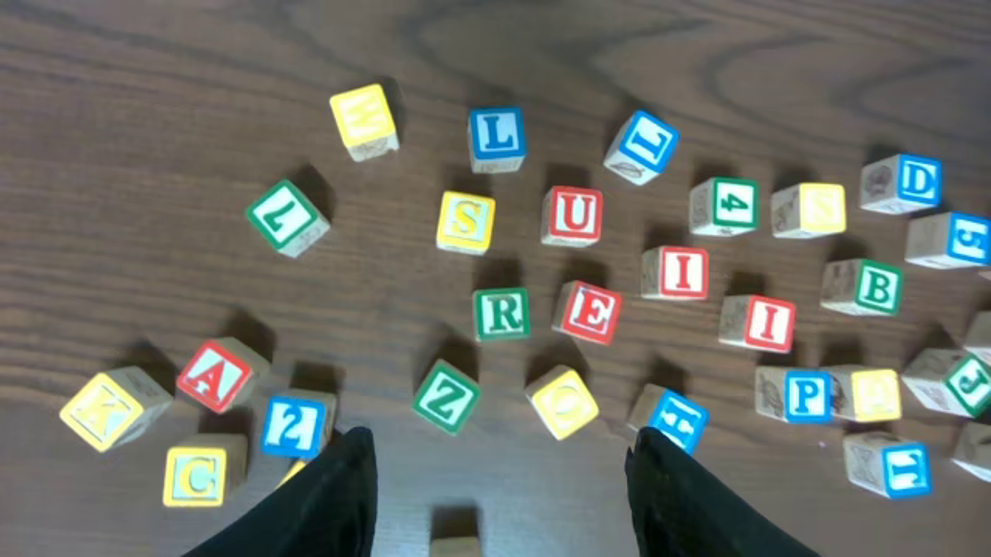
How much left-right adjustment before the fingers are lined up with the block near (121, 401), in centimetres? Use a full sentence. The lateral shift required before the jaws line up with the block near (121, 401) is 19.6 cm left.
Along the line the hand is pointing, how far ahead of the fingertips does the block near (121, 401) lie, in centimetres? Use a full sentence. Depth-wise, along the approach, the block near (121, 401) lies in front of the fingers by 13.3 cm.
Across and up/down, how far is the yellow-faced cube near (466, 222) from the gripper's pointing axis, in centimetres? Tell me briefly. It's 1.8 cm left and 2.5 cm down.
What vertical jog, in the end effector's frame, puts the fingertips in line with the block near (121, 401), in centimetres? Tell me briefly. It's 9.9 cm down.
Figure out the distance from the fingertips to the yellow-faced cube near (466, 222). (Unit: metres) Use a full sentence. The yellow-faced cube near (466, 222) is located 0.203 m from the end effector's fingertips.
